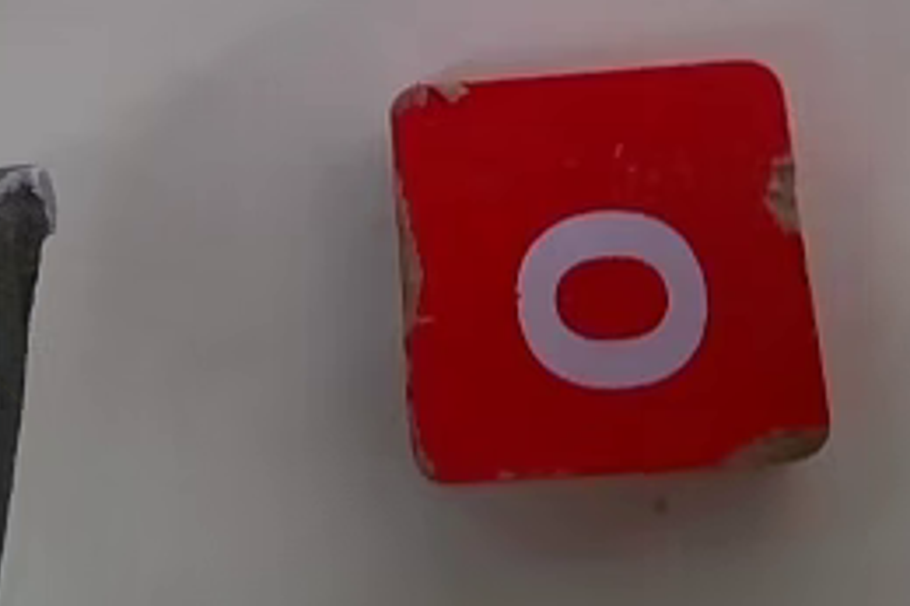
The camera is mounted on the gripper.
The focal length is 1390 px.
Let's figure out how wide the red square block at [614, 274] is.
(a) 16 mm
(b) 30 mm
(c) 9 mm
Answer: b
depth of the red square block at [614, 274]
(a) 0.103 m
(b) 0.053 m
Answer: a
